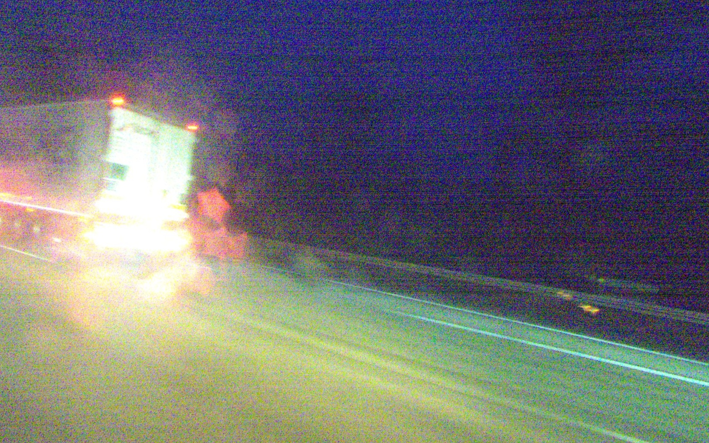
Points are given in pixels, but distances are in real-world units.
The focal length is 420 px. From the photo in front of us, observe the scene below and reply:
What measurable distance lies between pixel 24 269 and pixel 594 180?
2213 centimetres

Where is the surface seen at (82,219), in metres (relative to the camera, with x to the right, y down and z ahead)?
(-6.96, -0.04, 10.85)

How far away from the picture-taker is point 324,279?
14.1 meters

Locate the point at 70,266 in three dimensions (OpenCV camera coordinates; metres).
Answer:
(-6.34, 0.97, 9.44)

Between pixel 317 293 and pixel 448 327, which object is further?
pixel 317 293

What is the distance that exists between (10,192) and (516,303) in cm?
1643

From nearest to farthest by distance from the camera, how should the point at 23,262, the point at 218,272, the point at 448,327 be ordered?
the point at 448,327
the point at 23,262
the point at 218,272

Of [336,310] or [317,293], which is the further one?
[317,293]

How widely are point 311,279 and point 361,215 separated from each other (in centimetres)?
1501

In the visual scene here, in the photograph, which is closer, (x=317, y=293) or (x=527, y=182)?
(x=317, y=293)

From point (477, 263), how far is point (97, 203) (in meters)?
19.1

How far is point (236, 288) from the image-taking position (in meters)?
9.47

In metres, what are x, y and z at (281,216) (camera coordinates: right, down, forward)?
(-5.08, -0.34, 29.38)

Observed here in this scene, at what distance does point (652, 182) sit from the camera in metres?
22.9

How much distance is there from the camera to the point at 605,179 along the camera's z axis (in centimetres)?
1915

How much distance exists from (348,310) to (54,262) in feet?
22.9

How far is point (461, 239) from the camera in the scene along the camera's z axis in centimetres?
2198

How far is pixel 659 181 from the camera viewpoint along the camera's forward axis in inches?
927

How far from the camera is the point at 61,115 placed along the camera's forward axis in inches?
470

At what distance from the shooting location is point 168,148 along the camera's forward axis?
11023 millimetres

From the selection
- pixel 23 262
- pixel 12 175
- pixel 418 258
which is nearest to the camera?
pixel 23 262

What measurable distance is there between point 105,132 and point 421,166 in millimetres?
24395

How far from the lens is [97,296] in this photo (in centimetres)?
683
